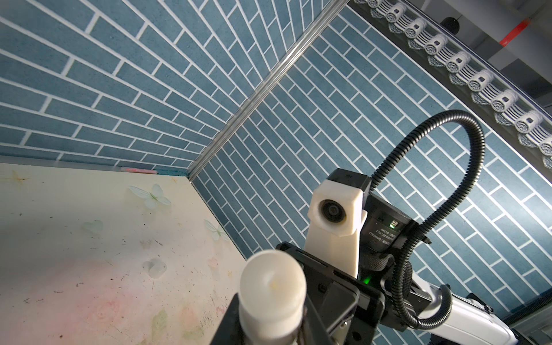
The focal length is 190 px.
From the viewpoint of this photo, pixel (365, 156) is 65.0 cm away.
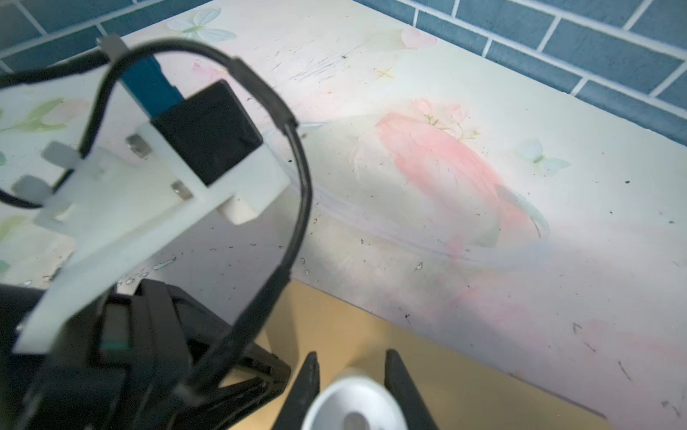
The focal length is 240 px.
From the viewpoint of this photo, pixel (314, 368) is 8.3 cm away.
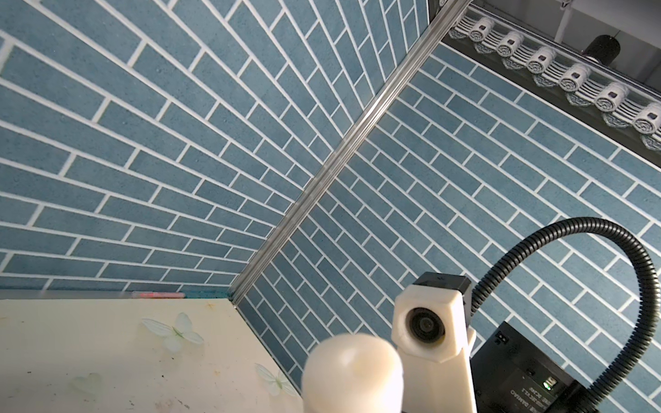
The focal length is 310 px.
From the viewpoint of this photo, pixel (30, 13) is 35.1 cm away.
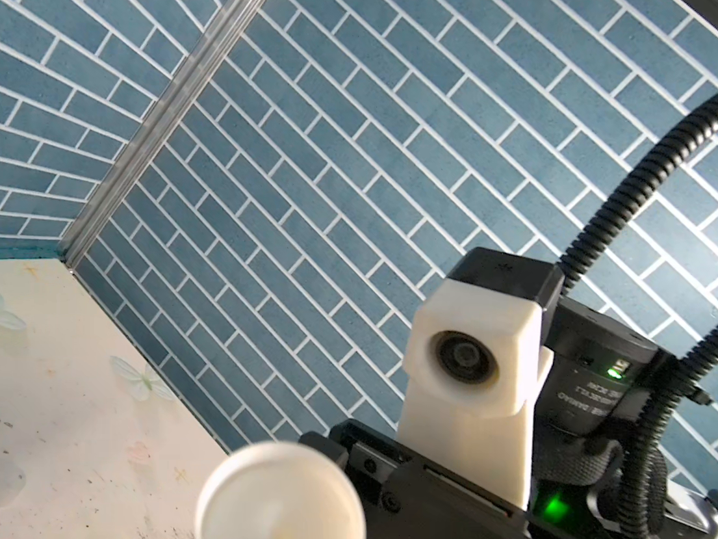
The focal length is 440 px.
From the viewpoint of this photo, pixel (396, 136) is 68.2 cm away.
